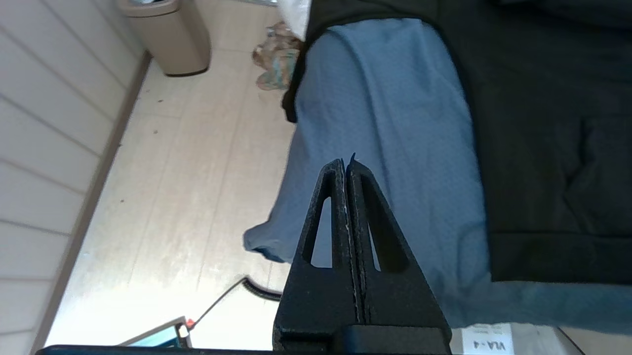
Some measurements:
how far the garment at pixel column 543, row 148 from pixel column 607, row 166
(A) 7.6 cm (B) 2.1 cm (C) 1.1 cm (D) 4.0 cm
A

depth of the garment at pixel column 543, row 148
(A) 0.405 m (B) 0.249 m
A

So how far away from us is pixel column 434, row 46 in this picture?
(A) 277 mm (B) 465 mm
B

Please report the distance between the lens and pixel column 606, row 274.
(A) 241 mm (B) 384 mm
B

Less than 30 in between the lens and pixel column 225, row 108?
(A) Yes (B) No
B

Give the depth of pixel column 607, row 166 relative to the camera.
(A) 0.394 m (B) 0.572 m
A

